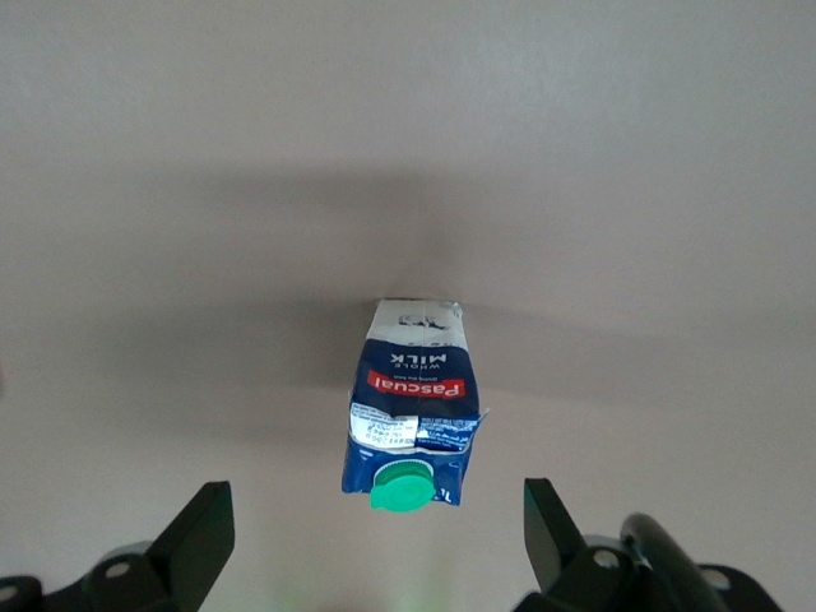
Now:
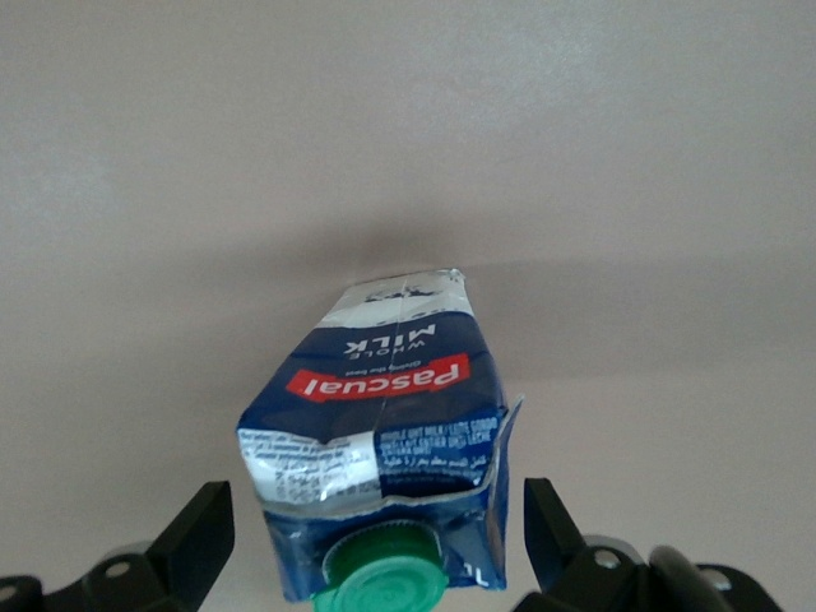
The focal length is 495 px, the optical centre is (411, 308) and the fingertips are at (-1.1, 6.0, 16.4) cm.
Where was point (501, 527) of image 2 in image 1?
[463, 472]
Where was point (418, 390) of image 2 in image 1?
[436, 396]
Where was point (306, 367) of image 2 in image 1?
[372, 369]
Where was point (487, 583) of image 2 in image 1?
[450, 500]
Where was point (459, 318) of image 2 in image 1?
[460, 352]
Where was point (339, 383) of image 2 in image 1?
[391, 382]
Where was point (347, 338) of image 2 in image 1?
[390, 350]
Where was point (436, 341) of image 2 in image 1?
[446, 366]
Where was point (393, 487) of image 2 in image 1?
[420, 443]
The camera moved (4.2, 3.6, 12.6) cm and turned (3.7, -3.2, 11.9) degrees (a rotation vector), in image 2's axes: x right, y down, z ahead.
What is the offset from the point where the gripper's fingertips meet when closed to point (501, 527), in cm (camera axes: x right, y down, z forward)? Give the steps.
Match in image 1: (463, 472)
Lens distortion: small
Without the rotation = (463, 472) rotated by (-3.7, 3.2, -11.9) degrees = (530, 492)
Shift in y = 492 - 527 = -35 px
Pixels from centre = 492 - 308 = 184 px
Depth = (focal length * move down - pixels from centre * move ahead) / shift = (495 * 3.6 - 184 * 12.6) / (-35) = (1782 - 2318.4) / (-35) = -536.4 / (-35) = 15.3 cm
Right of the camera = (x - centre x) * depth / focal length = (501 - 411) * 15.3 / 495 = 2.8 cm
Down from the camera = (y - centre y) * depth / focal length = (527 - 308) * 15.3 / 495 = 6.8 cm
Offset = (right, down, depth) - fingertips = (2.8, 6.8, 15.3) - (-1.1, 6.0, 16.4) = (3.9, 0.8, -1.1) cm
Would the fingertips close on that exact spot? maybe
